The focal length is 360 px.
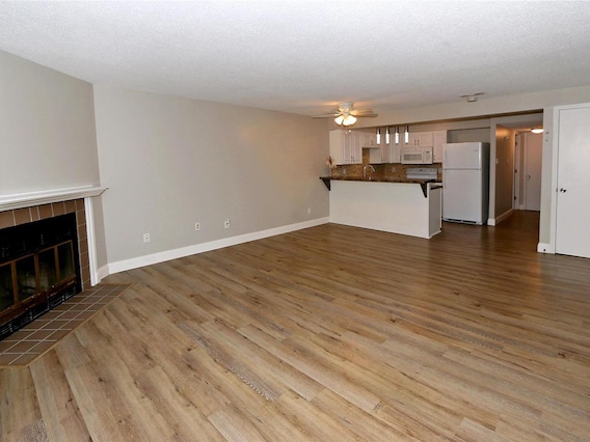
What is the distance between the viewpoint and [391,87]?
4.45 metres

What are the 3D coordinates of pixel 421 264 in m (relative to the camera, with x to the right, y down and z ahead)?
(1.66, 0.57, 4.64)

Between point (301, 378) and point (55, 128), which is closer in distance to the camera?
point (301, 378)

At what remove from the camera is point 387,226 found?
6.73 metres

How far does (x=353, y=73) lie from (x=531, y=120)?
5.08m

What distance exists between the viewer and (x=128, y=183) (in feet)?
15.3

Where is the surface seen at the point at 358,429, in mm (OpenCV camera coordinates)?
(327, 1061, 1806)

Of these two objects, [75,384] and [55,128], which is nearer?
[75,384]

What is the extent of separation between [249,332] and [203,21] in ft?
7.60

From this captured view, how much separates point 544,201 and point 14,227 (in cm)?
627

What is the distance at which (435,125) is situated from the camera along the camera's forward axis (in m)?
7.99

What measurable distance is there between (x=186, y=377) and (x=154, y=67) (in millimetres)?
2868

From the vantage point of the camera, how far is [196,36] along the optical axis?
2.67 meters

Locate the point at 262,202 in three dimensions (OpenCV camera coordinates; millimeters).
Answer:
(-579, -325, 6374)

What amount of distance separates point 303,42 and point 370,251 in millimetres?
3346

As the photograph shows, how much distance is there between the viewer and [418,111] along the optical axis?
624 cm

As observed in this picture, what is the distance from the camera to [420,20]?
240 centimetres

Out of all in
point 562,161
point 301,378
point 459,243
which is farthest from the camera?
point 459,243

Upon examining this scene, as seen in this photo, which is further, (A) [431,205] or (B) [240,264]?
(A) [431,205]

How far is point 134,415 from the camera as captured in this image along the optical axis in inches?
77.8

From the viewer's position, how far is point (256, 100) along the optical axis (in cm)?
527

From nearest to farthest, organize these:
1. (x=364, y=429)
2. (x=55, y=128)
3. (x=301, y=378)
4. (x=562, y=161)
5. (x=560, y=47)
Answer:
(x=364, y=429)
(x=301, y=378)
(x=560, y=47)
(x=55, y=128)
(x=562, y=161)

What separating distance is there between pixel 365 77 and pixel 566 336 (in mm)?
3064
